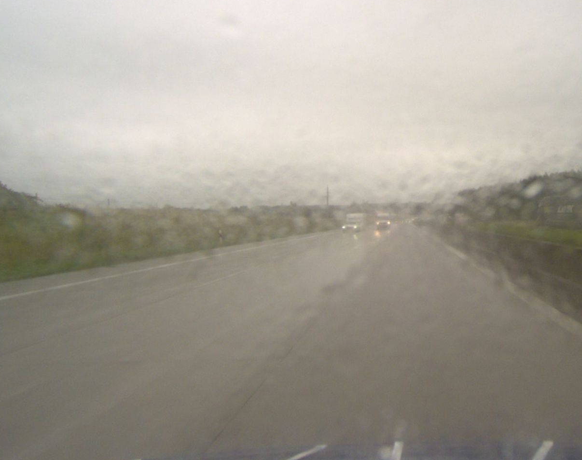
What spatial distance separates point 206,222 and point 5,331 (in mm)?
33324

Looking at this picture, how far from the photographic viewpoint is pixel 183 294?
37.5ft

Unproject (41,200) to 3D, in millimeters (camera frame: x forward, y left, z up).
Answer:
(27592, 12630, 1612)

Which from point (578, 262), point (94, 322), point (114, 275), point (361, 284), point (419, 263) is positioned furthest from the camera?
point (114, 275)

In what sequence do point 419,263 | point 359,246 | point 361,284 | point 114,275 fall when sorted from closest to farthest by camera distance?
1. point 361,284
2. point 419,263
3. point 114,275
4. point 359,246

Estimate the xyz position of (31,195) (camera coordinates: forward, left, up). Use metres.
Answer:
(27.15, 12.86, 1.86)

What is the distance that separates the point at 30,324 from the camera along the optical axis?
29.8ft

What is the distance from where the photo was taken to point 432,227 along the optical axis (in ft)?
147

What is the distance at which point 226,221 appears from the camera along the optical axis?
45.6 meters

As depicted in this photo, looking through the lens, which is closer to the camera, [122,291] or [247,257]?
[122,291]

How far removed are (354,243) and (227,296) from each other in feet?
59.3

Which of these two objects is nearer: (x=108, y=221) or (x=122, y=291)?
(x=122, y=291)

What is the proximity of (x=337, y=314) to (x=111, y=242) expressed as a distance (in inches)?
858

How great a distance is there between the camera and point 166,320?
27.9ft

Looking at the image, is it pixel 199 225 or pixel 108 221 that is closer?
pixel 108 221

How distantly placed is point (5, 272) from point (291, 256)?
9748 millimetres

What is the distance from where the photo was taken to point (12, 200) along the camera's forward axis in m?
26.0

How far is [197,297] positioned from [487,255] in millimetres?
9519

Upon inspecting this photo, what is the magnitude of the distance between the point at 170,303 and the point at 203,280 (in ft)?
11.0

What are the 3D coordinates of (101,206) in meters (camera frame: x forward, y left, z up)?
(31.92, 11.33, 1.49)

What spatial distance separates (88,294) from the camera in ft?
40.9

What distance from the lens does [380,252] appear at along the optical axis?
20.4 meters

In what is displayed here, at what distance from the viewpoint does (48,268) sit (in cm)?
1803
